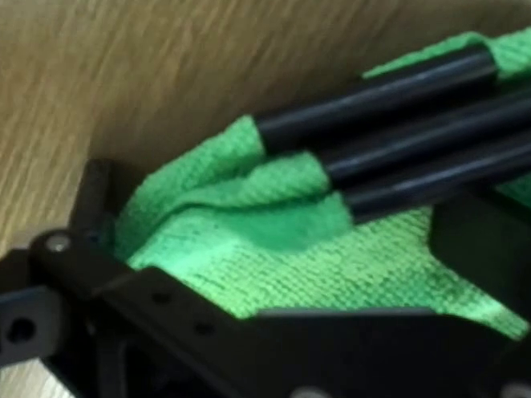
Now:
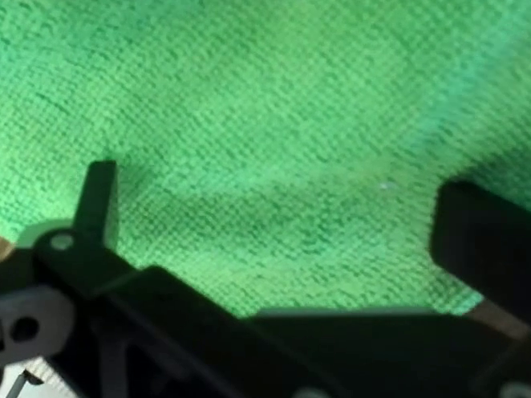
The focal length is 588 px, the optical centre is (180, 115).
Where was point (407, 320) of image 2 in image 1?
on the gripper
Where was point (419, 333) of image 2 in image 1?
on the gripper
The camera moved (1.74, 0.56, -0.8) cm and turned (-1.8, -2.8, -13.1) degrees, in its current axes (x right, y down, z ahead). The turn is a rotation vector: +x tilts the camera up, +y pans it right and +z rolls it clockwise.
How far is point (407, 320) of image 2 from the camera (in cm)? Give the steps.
Match in image 1: it moves with the camera, so can't triangulate
Estimated depth ≈ 9.5 cm
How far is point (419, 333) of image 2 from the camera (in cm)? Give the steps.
Match in image 1: it moves with the camera, so can't triangulate
Estimated depth ≈ 9.2 cm
